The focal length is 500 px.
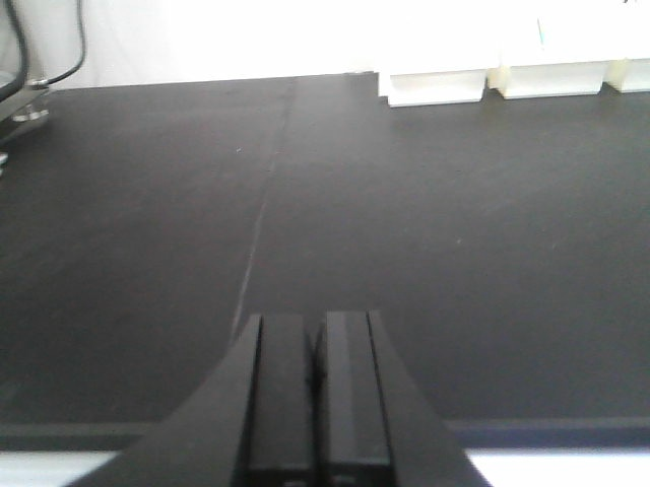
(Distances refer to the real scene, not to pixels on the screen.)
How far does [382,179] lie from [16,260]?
352mm

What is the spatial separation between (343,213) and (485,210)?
12.9 centimetres

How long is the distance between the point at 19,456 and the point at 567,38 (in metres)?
0.80

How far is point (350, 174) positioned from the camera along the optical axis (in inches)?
21.36

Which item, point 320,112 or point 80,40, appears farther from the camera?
point 80,40

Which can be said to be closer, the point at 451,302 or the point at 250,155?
the point at 451,302

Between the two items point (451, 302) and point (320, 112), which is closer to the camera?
point (451, 302)

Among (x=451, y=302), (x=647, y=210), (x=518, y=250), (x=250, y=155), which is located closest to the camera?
(x=451, y=302)

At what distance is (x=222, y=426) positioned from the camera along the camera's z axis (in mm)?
77

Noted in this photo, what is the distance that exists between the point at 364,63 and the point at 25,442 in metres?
0.78

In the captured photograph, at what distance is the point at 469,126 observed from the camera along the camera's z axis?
2.079 ft

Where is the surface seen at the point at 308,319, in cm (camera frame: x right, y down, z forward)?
(-0.3, 6.9, 35.0)

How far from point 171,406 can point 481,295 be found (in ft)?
0.72

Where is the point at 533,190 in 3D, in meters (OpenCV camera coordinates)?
(0.210, -0.030, 0.480)

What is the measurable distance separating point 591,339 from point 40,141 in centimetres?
70.1

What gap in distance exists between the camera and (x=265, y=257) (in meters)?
0.42

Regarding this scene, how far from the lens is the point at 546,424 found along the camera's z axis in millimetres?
269

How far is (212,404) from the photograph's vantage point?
8.3cm

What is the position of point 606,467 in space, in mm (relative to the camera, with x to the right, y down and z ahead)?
(149, 125, 255)

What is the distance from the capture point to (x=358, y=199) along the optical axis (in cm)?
49.3

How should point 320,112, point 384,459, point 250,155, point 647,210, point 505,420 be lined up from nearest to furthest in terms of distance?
point 384,459, point 505,420, point 647,210, point 250,155, point 320,112

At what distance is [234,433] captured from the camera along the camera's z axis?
0.07m

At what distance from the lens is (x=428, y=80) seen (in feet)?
2.27
